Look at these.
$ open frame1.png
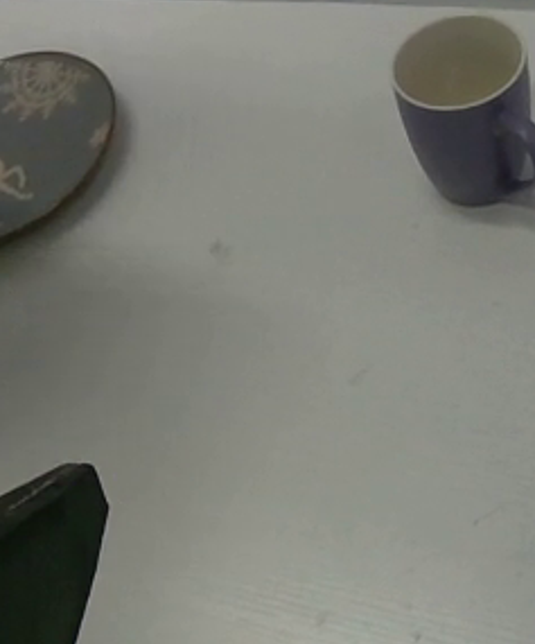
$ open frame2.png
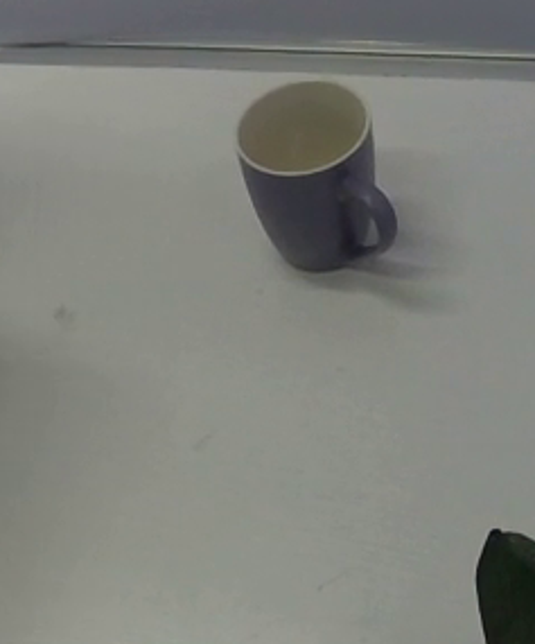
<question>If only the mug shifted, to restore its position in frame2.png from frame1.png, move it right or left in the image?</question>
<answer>left</answer>
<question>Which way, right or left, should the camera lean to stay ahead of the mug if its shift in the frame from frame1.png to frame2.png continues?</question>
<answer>left</answer>
